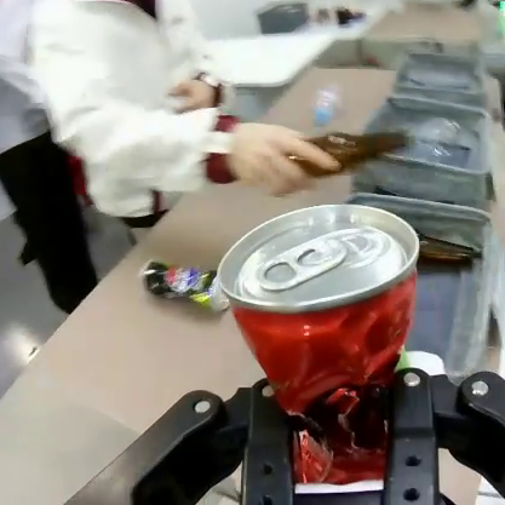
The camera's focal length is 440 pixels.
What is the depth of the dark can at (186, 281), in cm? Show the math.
Real span ~ 4.2 cm
Endpoints: (183, 298), (190, 268)
Span in the image = sqrt((190 - 183)**2 + (298 - 268)**2) = 31 px
Distance from the camera = focal length * real span / span in the image = 440 * 4.2 / 31 = 59.6 cm
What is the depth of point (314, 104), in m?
1.110
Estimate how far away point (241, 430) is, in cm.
10.1
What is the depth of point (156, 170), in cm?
65.2
